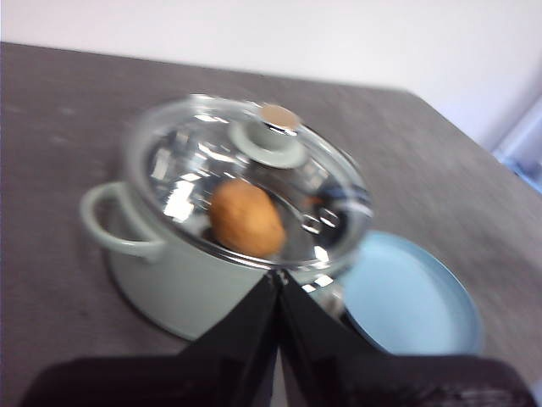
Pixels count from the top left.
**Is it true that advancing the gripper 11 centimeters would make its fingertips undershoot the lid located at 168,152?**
yep

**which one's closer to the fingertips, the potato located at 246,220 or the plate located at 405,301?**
the potato

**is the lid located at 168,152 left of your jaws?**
yep

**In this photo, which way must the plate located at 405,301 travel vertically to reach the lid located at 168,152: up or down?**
up

